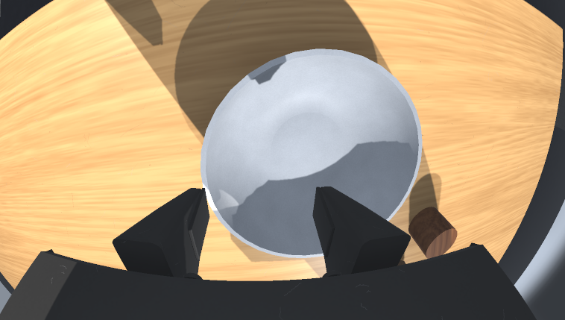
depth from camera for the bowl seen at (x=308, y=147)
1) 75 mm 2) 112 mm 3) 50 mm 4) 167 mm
4
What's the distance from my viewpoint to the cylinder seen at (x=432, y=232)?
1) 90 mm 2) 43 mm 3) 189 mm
3
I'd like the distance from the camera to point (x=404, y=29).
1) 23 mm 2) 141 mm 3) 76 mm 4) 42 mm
2
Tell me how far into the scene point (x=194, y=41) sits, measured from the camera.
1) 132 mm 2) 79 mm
1
